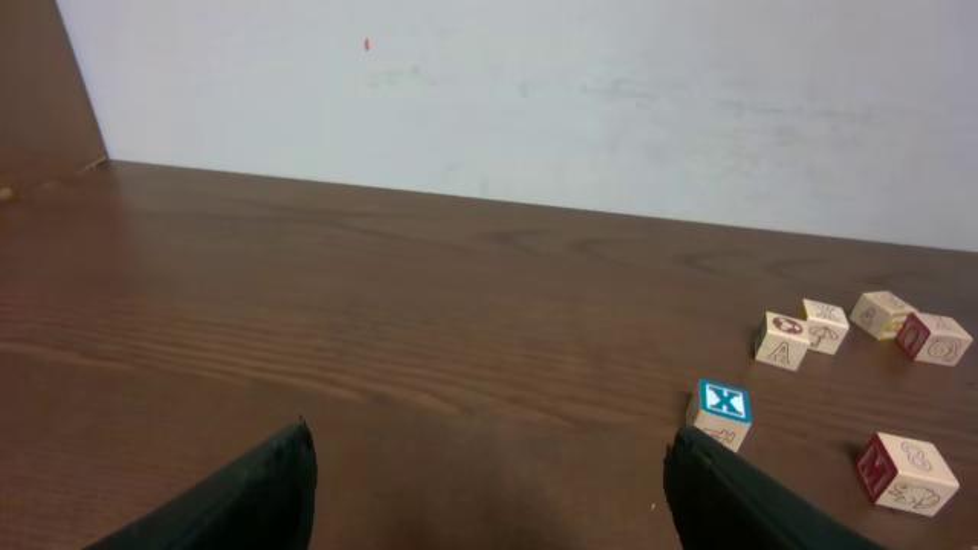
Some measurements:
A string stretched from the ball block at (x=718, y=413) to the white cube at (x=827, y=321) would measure 16 cm.
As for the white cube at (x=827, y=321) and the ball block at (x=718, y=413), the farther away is the white cube.
